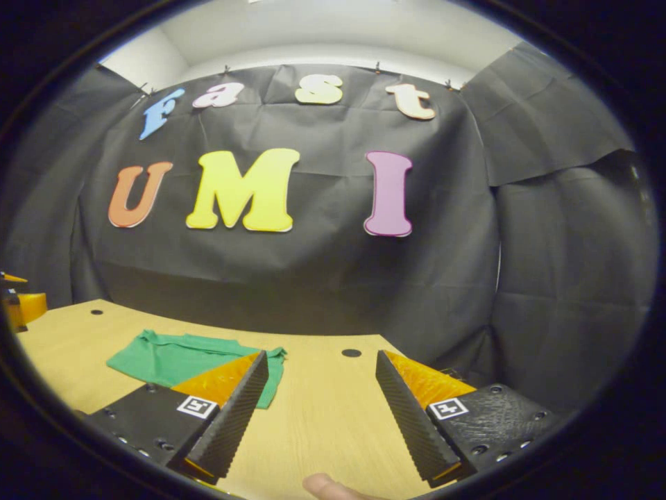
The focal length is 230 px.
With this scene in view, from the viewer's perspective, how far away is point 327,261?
2.095ft

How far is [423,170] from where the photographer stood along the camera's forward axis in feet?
2.212

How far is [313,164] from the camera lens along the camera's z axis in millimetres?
667

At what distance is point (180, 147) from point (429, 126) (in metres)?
0.974

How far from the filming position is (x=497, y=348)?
53.7 centimetres

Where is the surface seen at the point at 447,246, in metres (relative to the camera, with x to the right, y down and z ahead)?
(0.381, -0.017, 0.670)

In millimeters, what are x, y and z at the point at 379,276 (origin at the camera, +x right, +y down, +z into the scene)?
(141, 92, 665)

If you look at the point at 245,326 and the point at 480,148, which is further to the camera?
the point at 480,148

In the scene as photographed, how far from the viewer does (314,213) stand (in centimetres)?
64.2

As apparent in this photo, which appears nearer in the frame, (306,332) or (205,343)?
(205,343)

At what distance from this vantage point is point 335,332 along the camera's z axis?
67.3 cm

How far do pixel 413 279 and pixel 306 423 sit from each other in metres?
0.557

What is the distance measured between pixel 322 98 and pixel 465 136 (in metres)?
0.624

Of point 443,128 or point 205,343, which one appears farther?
point 443,128

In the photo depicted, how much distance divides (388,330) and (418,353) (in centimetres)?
14.3

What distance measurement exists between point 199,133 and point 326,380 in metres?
0.999

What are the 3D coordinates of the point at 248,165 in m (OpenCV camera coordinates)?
(-0.275, -0.318, 0.649)

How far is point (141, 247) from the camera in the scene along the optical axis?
554 millimetres

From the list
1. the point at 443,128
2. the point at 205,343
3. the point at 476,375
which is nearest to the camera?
the point at 205,343

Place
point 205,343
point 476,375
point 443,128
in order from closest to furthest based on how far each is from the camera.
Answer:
point 205,343, point 476,375, point 443,128

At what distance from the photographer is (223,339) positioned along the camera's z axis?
1.689 ft

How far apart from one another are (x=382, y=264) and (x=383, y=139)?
0.503 m

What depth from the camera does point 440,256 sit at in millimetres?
670
